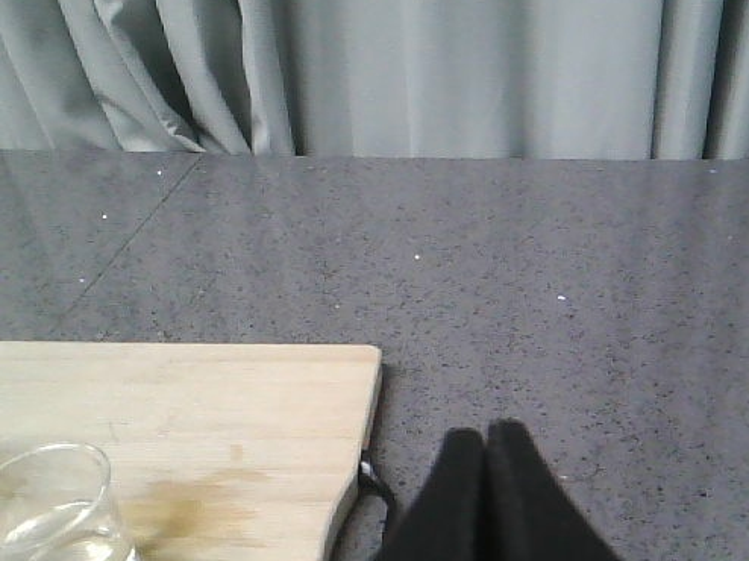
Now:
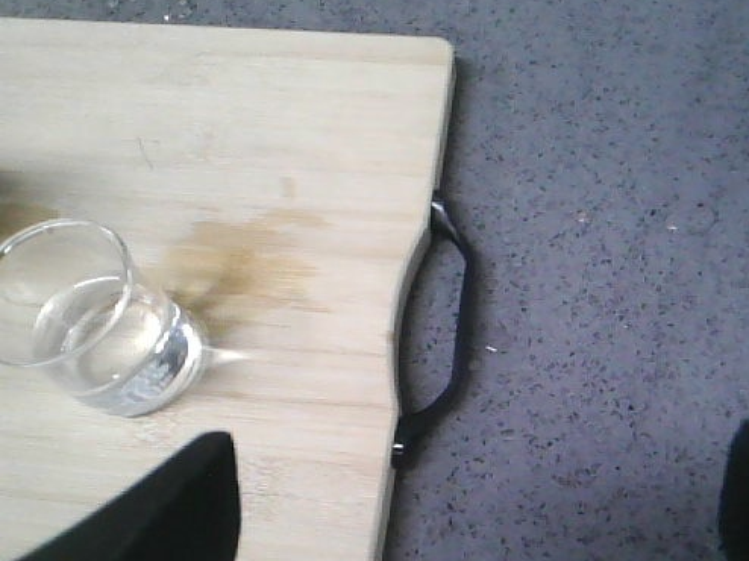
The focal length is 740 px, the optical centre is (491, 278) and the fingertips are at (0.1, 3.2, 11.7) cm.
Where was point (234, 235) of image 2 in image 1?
[184, 490]
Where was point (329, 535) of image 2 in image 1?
out of view
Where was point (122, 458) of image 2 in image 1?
out of view
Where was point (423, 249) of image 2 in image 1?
[352, 497]
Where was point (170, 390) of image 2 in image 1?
out of view
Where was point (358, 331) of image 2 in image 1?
[290, 560]
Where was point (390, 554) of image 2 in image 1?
out of view
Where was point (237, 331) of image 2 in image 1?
out of view
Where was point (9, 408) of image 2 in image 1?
out of view
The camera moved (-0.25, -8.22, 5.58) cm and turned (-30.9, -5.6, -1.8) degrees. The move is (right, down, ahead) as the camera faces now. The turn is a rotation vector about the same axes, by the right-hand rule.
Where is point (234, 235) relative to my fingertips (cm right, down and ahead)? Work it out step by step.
Match in image 1: (184, 490)
Lens distortion: small
Without the rotation = (184, 490) rotated by (30.9, 5.6, 1.8) degrees = (268, 72)
Disparity in y = 72 - 235 = -163 px
Pixels from centre = 72 - 278 = -206 px
Depth = (focal length * move down - pixels from centre * move ahead) / disparity = (740 * (-8.22) - (-206) * 5.58) / (-163) = (-6082.8 - (-1149.48)) / (-163) = -4933.32 / (-163) = 30.3 cm
Right of the camera = (x - centre x) * depth / focal length = (234 - 491) * 30.3 / 740 = -10.5 cm
Down from the camera = (y - centre y) * depth / focal length = (235 - 278) * 30.3 / 740 = -1.8 cm
Offset = (right, down, depth) - fingertips = (-10.5, -1.8, 30.3) - (0.1, 3.2, 11.7) = (-10.6, -5.0, 18.6) cm
Between the fingers? no
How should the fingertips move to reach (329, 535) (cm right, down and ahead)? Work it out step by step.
Match in image 1: out of view, so can't triangulate
Depth by eye: about 24.3 cm
Right of the camera = (x - centre x) * depth / focal length = (329 - 491) * 24.3 / 740 = -5.3 cm
Down from the camera = (y - centre y) * depth / focal length = (535 - 278) * 24.3 / 740 = 8.4 cm
Offset = (right, down, depth) - fingertips = (-5.3, 8.4, 24.3) - (0.1, 3.2, 11.7) = (-5.4, 5.2, 12.6) cm
Between the fingers? no
